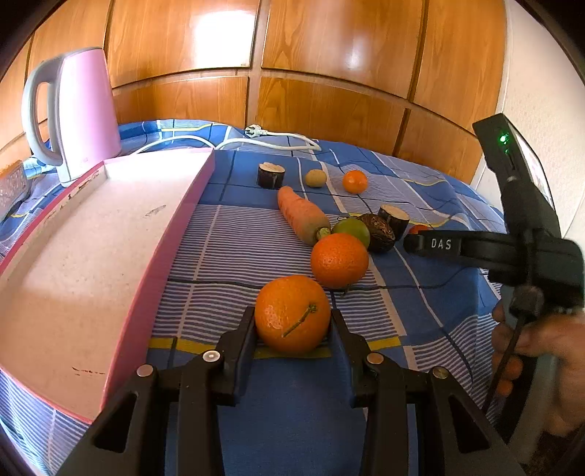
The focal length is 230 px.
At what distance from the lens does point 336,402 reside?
92mm

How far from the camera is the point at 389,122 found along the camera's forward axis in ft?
1.51

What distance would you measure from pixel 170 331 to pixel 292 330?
2.73 inches

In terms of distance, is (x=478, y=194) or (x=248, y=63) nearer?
(x=248, y=63)

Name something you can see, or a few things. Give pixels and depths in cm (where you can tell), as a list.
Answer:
- carrot (302, 214): 18.1 cm
- white cable (262, 144)
- small tan fruit (315, 178): 27.4 cm
- pink tray (91, 256)
- small orange (355, 181): 27.5 cm
- dark cut stub (394, 218): 20.2 cm

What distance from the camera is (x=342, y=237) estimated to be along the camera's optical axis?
0.14 meters

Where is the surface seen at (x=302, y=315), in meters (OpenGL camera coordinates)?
(0.005, -0.027, -0.099)

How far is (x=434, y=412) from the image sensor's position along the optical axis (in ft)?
0.15

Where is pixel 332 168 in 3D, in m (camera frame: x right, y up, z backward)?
(0.066, 0.138, -0.336)

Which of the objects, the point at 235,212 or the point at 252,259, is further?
the point at 235,212

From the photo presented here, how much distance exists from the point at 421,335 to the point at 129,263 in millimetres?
213

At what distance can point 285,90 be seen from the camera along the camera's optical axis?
0.40 metres

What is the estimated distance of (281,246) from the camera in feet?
0.59

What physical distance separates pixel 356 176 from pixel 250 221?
0.16m

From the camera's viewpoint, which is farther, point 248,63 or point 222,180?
point 248,63

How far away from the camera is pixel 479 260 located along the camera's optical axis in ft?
0.27

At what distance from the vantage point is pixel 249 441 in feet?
0.24

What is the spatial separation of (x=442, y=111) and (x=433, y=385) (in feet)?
2.27
